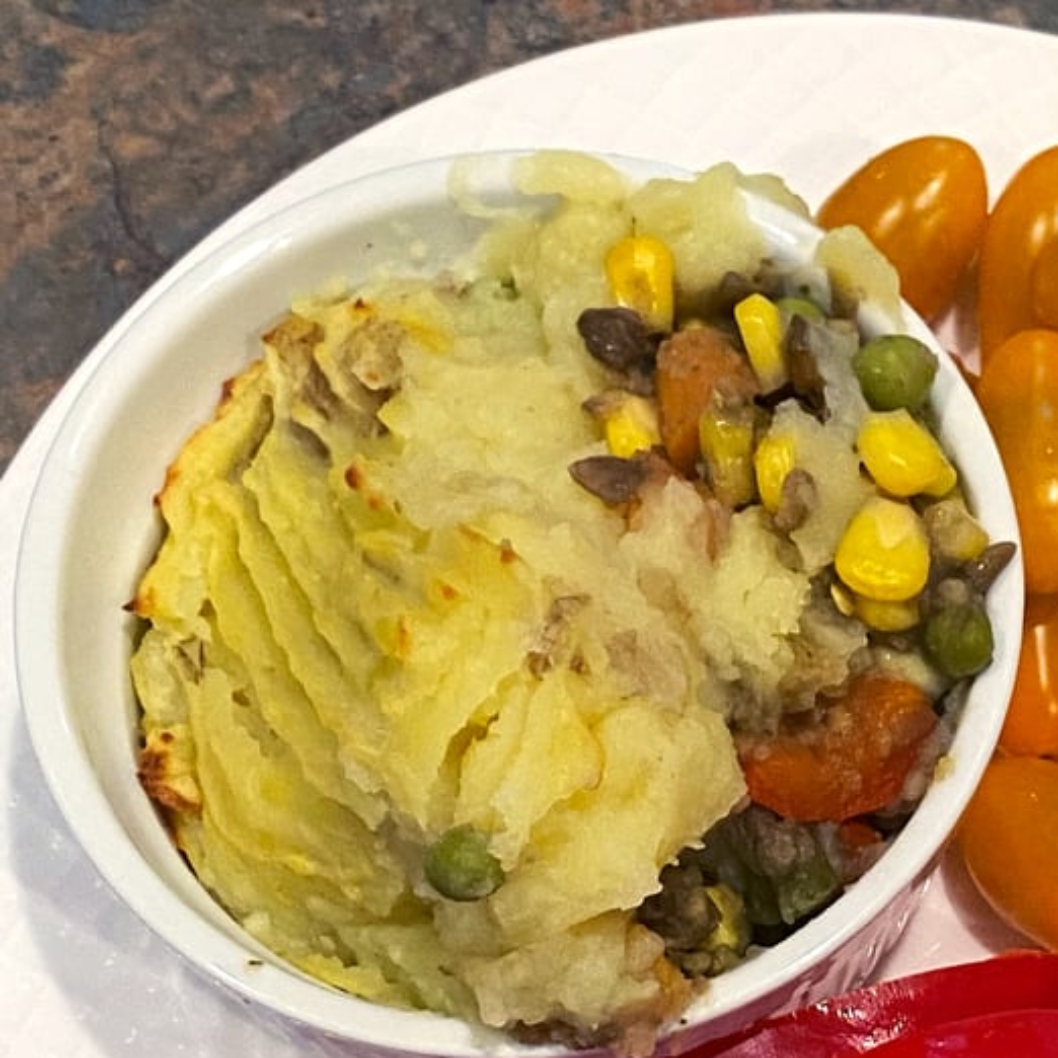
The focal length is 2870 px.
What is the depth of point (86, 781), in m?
0.317
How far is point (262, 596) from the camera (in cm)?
32.3
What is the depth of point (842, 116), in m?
0.390
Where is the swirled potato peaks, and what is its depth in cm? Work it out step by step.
Position in the image: (499, 617)
Edge pixels: (361, 990), (655, 181)
Apparent size = √((655 - 361)² + (990 - 181)²) = 861 px
Actual size ≈ 9.5 cm
Distance = focal length · actual size / apparent size = 2870 · 9.5 / 861 = 31.7 cm
